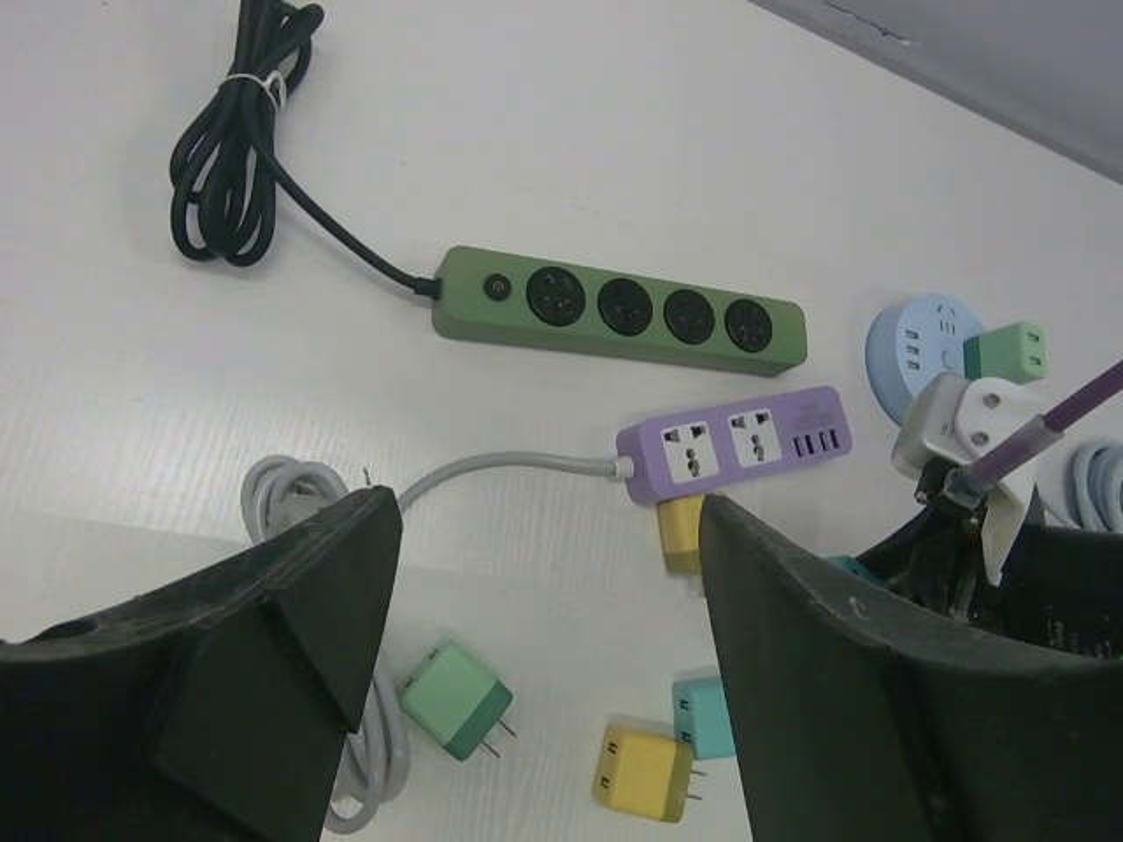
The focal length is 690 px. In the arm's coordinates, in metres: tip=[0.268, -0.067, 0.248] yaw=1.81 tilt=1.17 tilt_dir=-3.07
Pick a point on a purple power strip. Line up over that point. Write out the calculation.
Purple power strip: pixel (695, 451)
Going straight down, the gripper lands at: (396, 557)
Offset right in the image ≈ 0.168 m
Offset up in the image ≈ 0.067 m
Image right, in the arm's axes = (cos(yaw), sin(yaw)) = (cos(1.81), sin(1.81)) = (-0.237, 0.972)
Image up, in the arm's axes = (-sin(yaw), cos(yaw)) = (-0.972, -0.237)
Move = offset right × image right + offset up × image up = 0.168 × (-0.237, 0.972) + 0.067 × (-0.972, -0.237) = (-0.105, 0.147) m
New position = tip + move = (0.268, -0.067) + (-0.105, 0.147) = (0.163, 0.080) m
Distance to move = √((-0.105)² + 0.147²) = 0.181 m
Lined up before the move (within 0.02 m)? 0.181 ≥ 0.02, so no
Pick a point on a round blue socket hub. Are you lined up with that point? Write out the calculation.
Round blue socket hub: pixel (915, 342)
Going straight down, the gripper lands at: (396, 557)
Offset right in the image ≈ 0.358 m
Offset up in the image ≈ 0.166 m
Image right, in the arm's axes = (cos(yaw), sin(yaw)) = (cos(1.81), sin(1.81)) = (-0.237, 0.972)
Image up, in the arm's axes = (-sin(yaw), cos(yaw)) = (-0.972, -0.237)
Move = offset right × image right + offset up × image up = 0.358 × (-0.237, 0.972) + 0.166 × (-0.972, -0.237) = (-0.246, 0.309) m
New position = tip + move = (0.268, -0.067) + (-0.246, 0.309) = (0.022, 0.242) m
Distance to move = √((-0.246)² + 0.309²) = 0.395 m
Lined up (within 0.02 m)? 0.395 ≥ 0.02, so no
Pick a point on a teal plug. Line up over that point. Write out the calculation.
Teal plug: pixel (704, 727)
Going straight down, the gripper lands at: (396, 557)
Offset right in the image ≈ 0.173 m
Offset up in the image ≈ -0.089 m
Image right, in the arm's axes = (cos(yaw), sin(yaw)) = (cos(1.81), sin(1.81)) = (-0.237, 0.972)
Image up, in the arm's axes = (-sin(yaw), cos(yaw)) = (-0.972, -0.237)
Move = offset right × image right + offset up × image up = 0.173 × (-0.237, 0.972) + (-0.089) × (-0.972, -0.237) = (0.046, 0.189) m
New position = tip + move = (0.268, -0.067) + (0.046, 0.189) = (0.314, 0.122) m
Distance to move = √(0.046² + 0.189²) = 0.195 m
Lined up before the move (within 0.02 m)? 0.195 ≥ 0.02, so no
